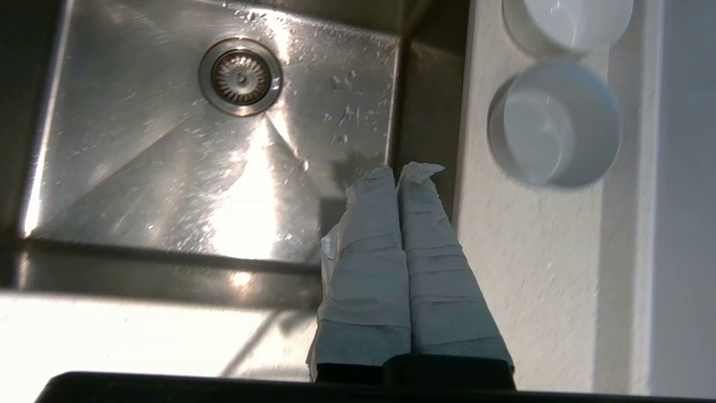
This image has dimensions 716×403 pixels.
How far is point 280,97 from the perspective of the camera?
0.54 m

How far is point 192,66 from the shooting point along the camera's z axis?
525 millimetres

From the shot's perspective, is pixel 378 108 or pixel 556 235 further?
pixel 378 108

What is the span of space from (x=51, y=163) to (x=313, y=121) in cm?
36.0

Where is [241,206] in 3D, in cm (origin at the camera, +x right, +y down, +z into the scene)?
(-17.0, 0.4, 51.8)

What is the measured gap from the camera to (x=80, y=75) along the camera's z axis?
1.628ft

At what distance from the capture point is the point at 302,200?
53.2 centimetres

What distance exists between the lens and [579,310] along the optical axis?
35.0 cm

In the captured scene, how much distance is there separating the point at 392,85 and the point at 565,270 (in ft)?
1.20

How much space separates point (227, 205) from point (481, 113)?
0.36m

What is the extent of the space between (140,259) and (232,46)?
335 millimetres

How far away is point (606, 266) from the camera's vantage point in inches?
14.00

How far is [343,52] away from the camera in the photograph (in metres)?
0.56

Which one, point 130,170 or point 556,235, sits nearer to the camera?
point 556,235

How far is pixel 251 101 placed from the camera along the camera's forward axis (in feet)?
1.76

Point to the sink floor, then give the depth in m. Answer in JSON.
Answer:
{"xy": [185, 168], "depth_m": 0.511}

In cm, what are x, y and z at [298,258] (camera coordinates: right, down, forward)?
(-8.8, 8.0, 51.9)

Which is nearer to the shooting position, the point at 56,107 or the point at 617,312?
the point at 617,312
